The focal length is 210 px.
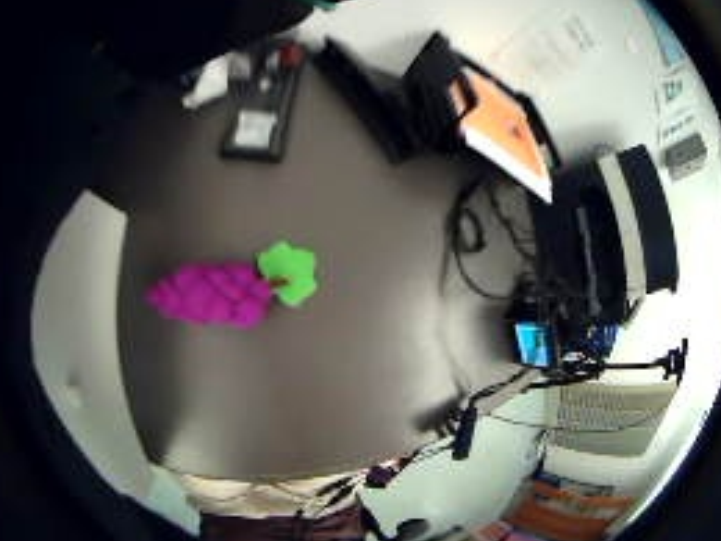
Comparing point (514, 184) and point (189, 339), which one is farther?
point (514, 184)

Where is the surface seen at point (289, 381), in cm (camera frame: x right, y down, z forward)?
(-8.2, 13.2, 22.5)

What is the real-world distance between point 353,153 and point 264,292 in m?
0.233

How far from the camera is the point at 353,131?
290mm

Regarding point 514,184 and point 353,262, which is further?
point 514,184

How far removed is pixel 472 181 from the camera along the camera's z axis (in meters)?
0.363

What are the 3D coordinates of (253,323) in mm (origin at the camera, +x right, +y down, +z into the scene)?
(-105, 55, 194)

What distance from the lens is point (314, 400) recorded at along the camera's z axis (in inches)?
9.08

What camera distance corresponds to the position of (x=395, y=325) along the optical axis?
0.275m

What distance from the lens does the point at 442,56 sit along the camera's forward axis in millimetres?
225

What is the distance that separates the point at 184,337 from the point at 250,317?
4.09 inches

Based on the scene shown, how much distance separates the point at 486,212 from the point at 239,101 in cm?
48.6

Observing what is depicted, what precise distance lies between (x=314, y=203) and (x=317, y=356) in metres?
0.189

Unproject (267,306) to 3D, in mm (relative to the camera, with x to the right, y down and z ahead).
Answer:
(-105, 43, 228)

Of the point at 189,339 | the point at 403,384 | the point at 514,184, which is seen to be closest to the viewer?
the point at 189,339

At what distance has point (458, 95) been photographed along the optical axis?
253mm

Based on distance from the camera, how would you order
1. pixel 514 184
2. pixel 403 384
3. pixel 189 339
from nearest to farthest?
pixel 189 339 < pixel 403 384 < pixel 514 184

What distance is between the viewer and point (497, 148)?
27.8 centimetres

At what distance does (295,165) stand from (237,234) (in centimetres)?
12.1

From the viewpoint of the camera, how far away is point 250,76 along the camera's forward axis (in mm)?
211

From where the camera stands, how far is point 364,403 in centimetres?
24.9

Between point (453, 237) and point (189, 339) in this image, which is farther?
point (453, 237)

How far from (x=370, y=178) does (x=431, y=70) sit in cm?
25.5
